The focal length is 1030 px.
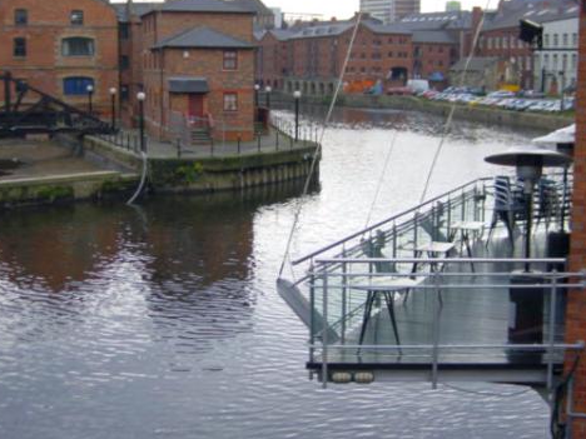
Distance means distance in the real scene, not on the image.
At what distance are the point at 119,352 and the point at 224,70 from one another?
2729cm

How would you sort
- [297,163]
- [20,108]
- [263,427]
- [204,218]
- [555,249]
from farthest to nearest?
[20,108]
[297,163]
[204,218]
[263,427]
[555,249]

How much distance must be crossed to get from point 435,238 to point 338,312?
4.37 meters

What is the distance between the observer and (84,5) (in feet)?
173

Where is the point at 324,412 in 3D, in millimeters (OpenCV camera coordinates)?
(444, 2679, 14248)

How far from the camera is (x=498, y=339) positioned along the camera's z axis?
8848 millimetres

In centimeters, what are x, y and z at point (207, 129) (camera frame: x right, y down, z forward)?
(-348, -365, 4162)

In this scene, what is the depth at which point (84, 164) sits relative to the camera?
1566 inches

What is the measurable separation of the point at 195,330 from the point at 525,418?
259 inches

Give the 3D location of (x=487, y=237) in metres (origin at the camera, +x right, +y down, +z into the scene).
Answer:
(2.77, 0.25, 14.56)

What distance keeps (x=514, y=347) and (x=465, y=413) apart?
5965 mm

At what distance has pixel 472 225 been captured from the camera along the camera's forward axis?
1347cm

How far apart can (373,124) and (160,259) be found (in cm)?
5179

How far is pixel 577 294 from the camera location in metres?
7.98

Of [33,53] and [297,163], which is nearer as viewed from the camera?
[297,163]

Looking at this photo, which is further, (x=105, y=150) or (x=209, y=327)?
(x=105, y=150)

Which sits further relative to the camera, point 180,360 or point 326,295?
point 180,360

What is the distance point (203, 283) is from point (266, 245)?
195 inches

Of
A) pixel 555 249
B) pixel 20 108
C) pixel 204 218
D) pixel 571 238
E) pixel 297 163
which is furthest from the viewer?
pixel 20 108

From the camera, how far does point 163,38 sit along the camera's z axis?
45.2 m

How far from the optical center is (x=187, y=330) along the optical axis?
1822cm

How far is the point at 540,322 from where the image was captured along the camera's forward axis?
8628 millimetres

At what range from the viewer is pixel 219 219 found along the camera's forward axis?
30761 millimetres
